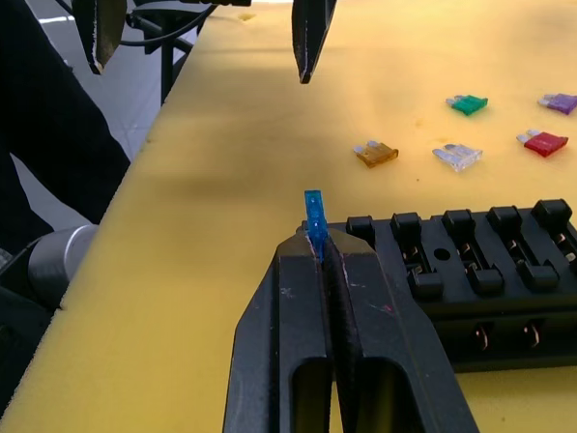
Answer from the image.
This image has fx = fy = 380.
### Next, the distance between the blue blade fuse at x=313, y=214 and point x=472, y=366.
Just about 70 mm.

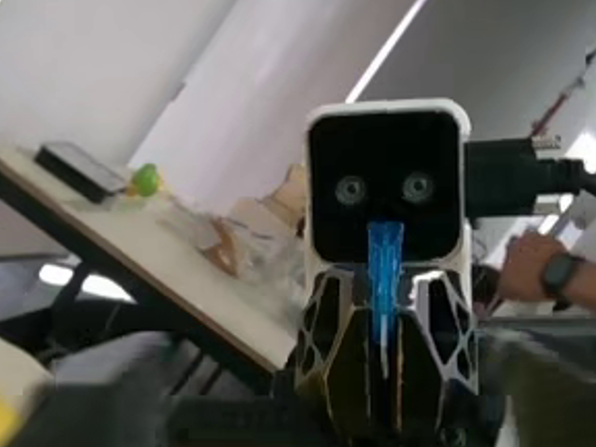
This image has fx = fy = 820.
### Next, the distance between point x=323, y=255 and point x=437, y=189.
Just about 35 mm.

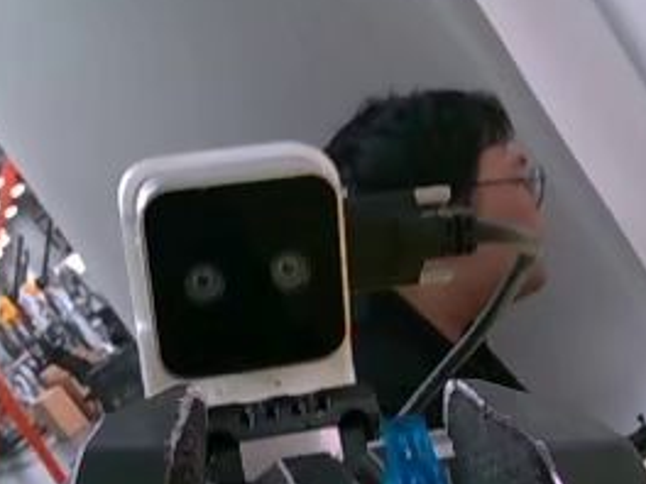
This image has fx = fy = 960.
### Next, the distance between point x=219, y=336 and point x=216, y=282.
Just about 11 mm.

